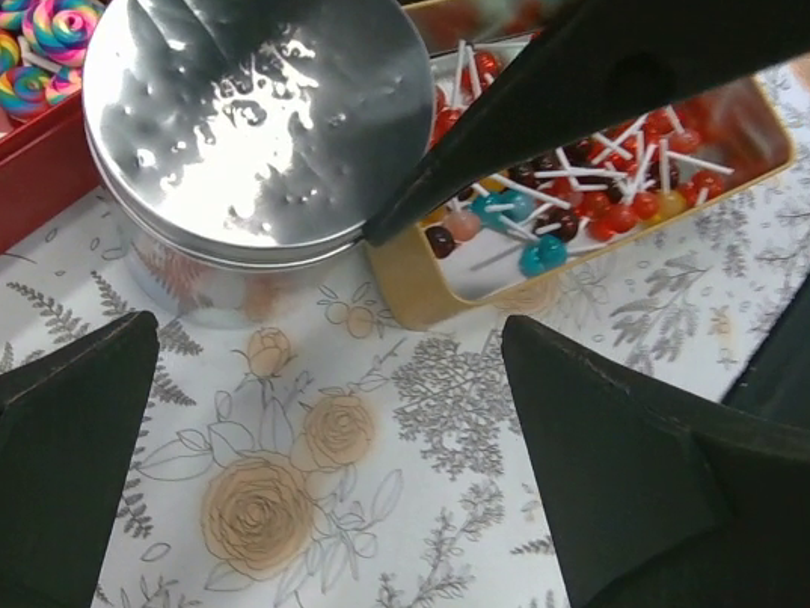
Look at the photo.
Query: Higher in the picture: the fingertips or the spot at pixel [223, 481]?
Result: The fingertips
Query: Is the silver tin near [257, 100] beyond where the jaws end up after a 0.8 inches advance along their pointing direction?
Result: Yes
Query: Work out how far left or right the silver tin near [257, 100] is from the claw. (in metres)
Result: 0.017 metres left
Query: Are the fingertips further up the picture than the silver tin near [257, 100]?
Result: No
